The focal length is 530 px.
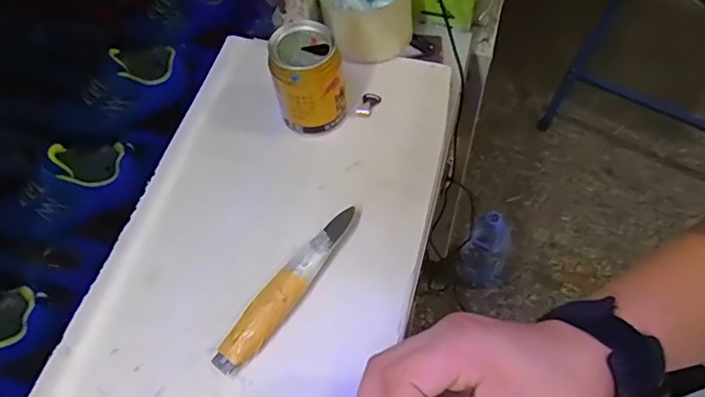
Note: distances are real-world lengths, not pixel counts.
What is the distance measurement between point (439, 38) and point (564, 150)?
0.877 meters

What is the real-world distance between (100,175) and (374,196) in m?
0.274

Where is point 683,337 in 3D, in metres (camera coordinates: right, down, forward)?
(0.204, 0.086, 0.321)

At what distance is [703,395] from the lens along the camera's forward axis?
0.378 meters

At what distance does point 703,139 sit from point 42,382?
1.501 metres

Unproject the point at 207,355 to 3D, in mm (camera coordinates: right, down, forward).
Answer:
(-112, 122, 420)

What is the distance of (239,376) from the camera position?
0.410 meters

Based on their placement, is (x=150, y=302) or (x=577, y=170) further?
(x=577, y=170)

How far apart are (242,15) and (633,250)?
1006 millimetres

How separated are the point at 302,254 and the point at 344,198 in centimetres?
7.5

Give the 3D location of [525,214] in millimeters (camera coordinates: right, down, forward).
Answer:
(418, 38, 1277)

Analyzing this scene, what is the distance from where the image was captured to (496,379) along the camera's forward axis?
25.2 centimetres

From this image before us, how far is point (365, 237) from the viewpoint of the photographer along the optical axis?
46.9 centimetres

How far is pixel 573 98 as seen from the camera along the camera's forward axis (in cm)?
140.3

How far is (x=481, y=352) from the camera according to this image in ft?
0.832

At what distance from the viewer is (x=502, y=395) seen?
0.251 meters

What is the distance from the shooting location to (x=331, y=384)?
414mm

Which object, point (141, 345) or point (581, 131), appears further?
point (581, 131)

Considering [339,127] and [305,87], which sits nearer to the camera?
[305,87]

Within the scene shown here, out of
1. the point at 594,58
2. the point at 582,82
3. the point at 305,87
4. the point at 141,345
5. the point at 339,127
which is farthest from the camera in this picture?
the point at 594,58

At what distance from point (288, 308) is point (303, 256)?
0.044 metres

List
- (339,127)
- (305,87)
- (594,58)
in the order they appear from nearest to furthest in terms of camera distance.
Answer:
(305,87) < (339,127) < (594,58)

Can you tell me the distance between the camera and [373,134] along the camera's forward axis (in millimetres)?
522
